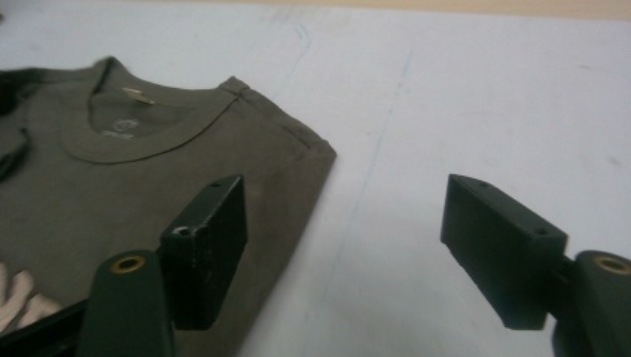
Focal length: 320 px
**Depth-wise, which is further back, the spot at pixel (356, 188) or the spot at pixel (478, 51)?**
the spot at pixel (478, 51)

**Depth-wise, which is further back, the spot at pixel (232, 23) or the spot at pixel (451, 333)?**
the spot at pixel (232, 23)

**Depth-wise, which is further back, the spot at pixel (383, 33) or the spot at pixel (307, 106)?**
the spot at pixel (383, 33)

